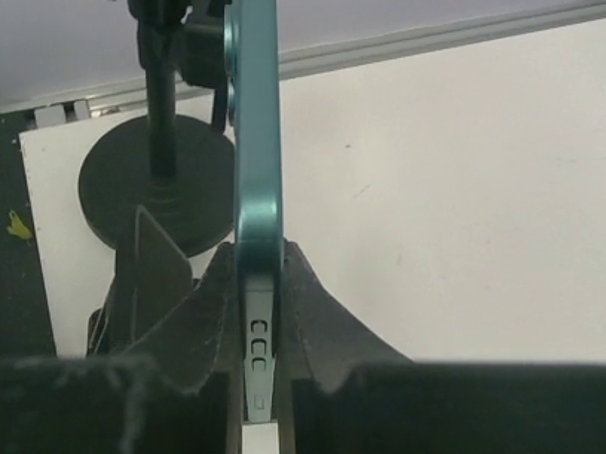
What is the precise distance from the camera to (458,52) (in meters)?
0.511

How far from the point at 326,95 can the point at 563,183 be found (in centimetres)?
19.3

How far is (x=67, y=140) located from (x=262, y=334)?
0.346 meters

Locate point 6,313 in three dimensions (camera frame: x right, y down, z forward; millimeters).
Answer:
(-180, 53, 343)

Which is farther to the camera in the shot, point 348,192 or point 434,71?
point 434,71

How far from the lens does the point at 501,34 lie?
1.898ft

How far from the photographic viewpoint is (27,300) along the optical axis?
0.349 m

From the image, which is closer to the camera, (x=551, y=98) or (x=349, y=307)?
(x=349, y=307)

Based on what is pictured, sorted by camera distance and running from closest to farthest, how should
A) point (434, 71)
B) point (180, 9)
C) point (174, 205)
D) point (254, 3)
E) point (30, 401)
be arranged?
point (30, 401) → point (254, 3) → point (180, 9) → point (174, 205) → point (434, 71)

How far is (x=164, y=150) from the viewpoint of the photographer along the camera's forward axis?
0.347 m

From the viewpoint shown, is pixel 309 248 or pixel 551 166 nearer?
pixel 309 248

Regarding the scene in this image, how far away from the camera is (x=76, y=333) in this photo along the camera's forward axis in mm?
336

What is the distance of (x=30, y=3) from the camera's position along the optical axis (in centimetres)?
40.6

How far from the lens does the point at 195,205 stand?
0.369m

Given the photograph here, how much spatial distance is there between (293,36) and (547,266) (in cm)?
29.6

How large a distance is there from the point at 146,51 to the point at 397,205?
214 millimetres

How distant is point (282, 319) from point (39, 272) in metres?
0.309

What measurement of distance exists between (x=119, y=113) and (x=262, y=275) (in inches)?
14.43

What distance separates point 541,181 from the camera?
0.447m

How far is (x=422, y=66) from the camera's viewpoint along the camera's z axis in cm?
49.6

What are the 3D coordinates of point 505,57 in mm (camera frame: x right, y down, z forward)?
(181, -152, 518)

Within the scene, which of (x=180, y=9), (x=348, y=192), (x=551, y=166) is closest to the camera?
(x=180, y=9)

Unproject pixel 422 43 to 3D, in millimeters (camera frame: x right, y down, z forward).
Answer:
(117, -180, 563)
